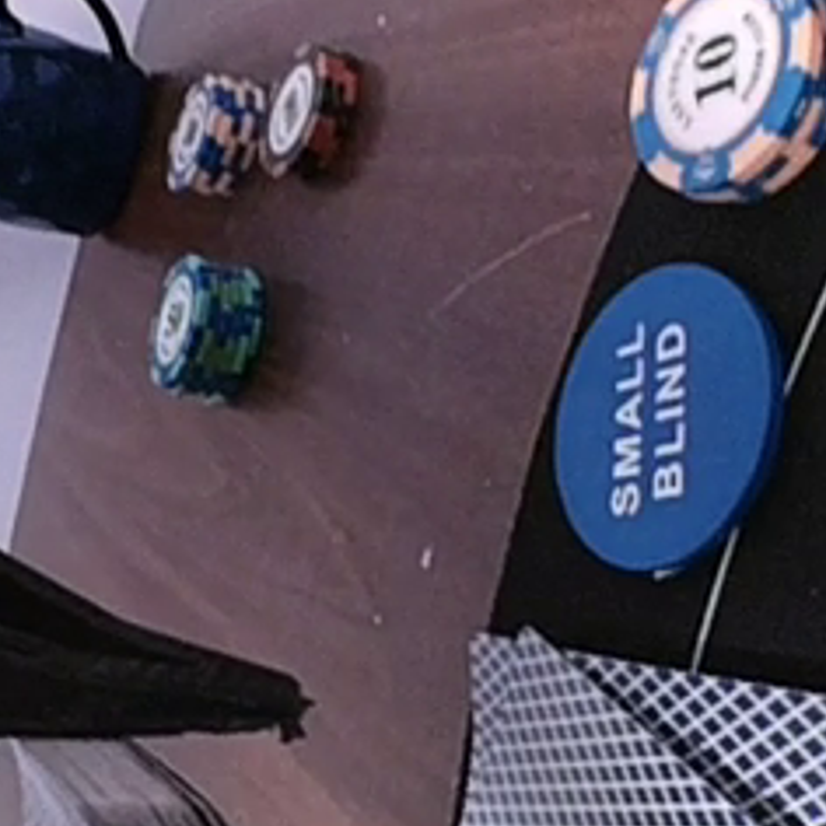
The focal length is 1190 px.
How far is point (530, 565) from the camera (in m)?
0.208
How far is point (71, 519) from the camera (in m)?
0.480
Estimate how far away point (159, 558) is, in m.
0.381
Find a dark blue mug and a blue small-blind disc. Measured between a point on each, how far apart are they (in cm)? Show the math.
Dark blue mug: at (15, 117), depth ≈ 46.2 cm
Blue small-blind disc: at (663, 421), depth ≈ 18.0 cm
Offset across the image ≈ 22.4 cm
Depth offset = 46.2 - 18.0 = 28.2 cm
Straight-line distance = sqrt(offset across the image^2 + depth offset^2) = sqrt(22.4^2 + 28.2^2) = 36.0 cm
